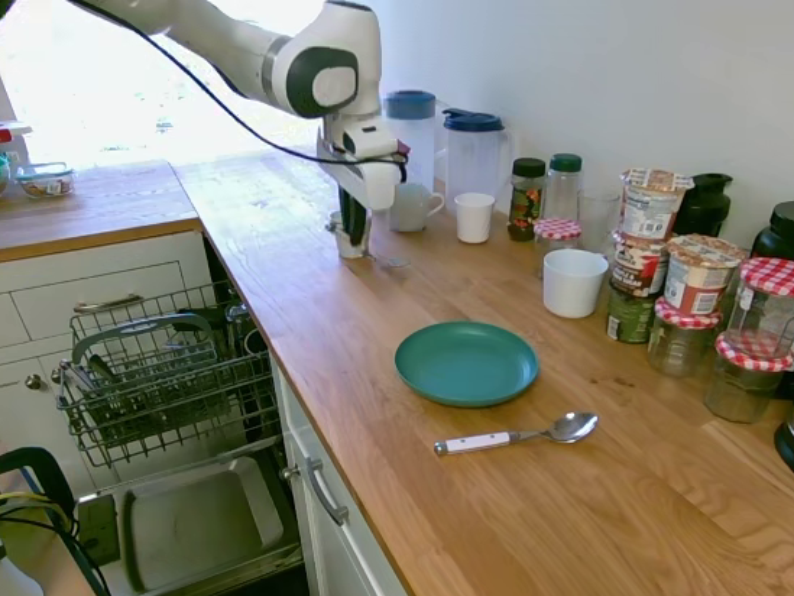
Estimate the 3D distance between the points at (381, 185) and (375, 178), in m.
0.014
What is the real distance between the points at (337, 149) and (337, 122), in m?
0.049
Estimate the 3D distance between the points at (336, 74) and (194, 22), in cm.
16.8
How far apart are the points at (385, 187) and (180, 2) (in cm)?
33.3
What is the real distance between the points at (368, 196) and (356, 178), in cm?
4.0
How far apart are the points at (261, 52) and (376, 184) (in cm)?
21.2
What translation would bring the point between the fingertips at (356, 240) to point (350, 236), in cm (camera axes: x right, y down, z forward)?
-0.9, -0.6, -0.6
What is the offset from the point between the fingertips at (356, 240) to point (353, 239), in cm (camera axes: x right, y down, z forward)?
-0.2, 0.2, -2.1
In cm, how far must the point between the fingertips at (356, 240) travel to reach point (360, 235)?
2.3
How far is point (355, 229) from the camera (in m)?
0.906
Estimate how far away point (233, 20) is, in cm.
70.1
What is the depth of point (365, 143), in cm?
75.8
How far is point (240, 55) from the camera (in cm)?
70.5
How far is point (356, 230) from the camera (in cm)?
91.0
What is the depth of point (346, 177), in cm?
85.0
